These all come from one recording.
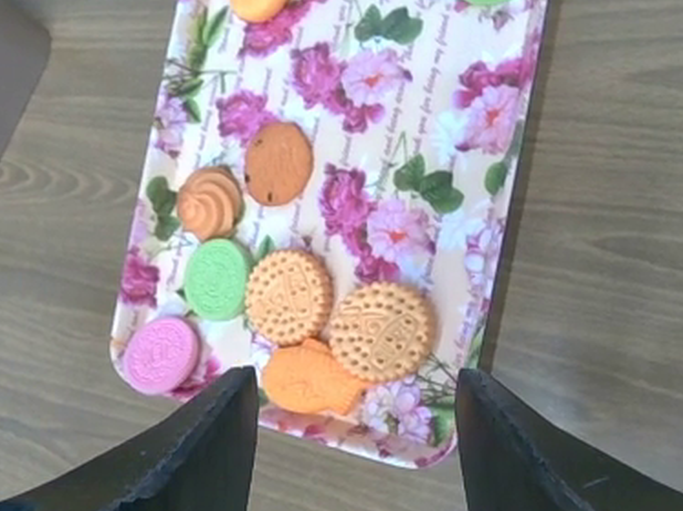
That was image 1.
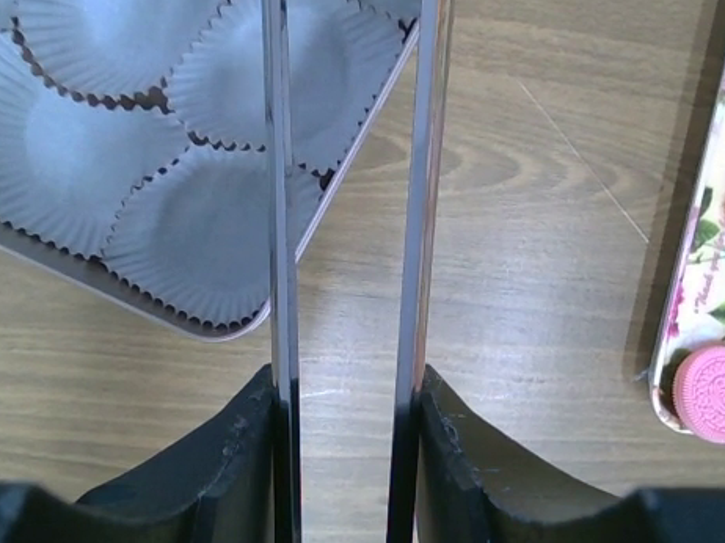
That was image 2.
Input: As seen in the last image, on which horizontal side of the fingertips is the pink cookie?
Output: right
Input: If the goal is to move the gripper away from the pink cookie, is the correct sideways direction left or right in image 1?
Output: right
